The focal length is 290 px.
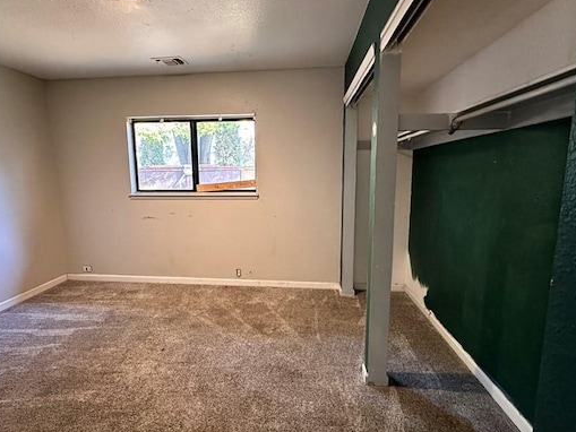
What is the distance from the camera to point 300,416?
1704mm

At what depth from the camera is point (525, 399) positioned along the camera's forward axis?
5.36ft

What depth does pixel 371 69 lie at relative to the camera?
1.95 metres

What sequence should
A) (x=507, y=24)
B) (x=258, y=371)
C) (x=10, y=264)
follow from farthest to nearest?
(x=10, y=264) > (x=258, y=371) > (x=507, y=24)

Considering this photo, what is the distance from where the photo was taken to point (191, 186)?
11.8 ft

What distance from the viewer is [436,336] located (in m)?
2.56

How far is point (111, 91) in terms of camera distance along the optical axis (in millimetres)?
3370

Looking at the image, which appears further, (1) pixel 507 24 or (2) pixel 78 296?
(2) pixel 78 296

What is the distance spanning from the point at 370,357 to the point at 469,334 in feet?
2.57

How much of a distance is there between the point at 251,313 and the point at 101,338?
1.31 m

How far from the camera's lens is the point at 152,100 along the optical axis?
3.37m

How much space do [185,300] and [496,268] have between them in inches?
111

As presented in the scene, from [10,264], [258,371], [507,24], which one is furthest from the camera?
[10,264]

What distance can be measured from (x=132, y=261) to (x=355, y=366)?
296 centimetres

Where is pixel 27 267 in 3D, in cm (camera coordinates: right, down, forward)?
(-298, 58, 324)

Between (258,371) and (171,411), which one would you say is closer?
(171,411)

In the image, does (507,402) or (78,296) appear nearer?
(507,402)

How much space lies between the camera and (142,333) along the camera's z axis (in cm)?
254

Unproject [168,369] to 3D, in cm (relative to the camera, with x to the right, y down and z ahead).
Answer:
(-86, 109, 208)

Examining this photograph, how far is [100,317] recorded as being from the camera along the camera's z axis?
2.80 metres

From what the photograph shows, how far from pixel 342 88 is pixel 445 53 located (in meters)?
1.22

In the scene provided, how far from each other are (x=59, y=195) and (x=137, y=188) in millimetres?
984

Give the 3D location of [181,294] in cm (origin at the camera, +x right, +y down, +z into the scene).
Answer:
(-123, 90, 335)
